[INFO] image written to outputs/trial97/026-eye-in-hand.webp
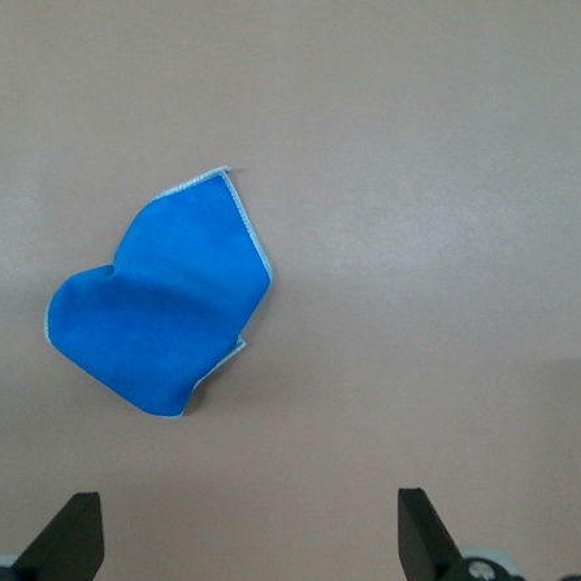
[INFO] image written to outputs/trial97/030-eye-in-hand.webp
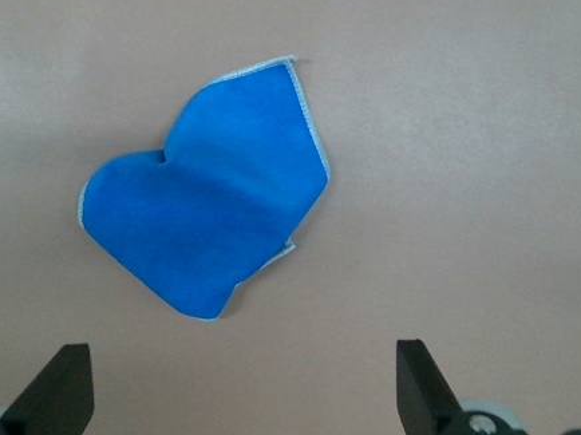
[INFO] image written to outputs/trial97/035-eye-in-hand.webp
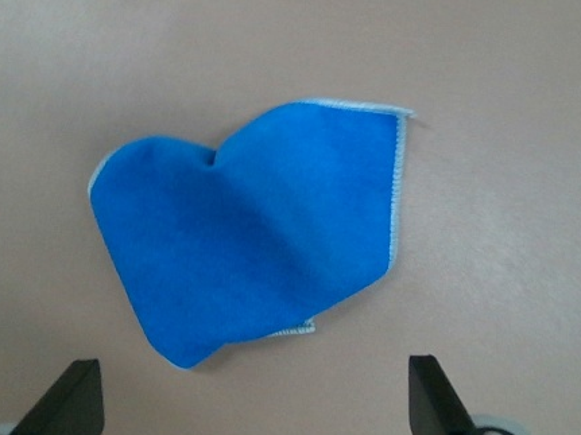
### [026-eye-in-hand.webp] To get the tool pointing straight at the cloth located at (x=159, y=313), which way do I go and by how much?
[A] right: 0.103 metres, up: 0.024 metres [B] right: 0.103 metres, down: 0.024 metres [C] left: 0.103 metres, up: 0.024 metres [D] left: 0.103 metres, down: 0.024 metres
C

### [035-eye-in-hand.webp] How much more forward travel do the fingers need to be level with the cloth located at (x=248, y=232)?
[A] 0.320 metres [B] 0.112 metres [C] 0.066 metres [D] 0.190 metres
D

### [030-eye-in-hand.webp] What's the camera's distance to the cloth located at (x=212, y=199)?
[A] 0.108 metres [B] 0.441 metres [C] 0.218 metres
B

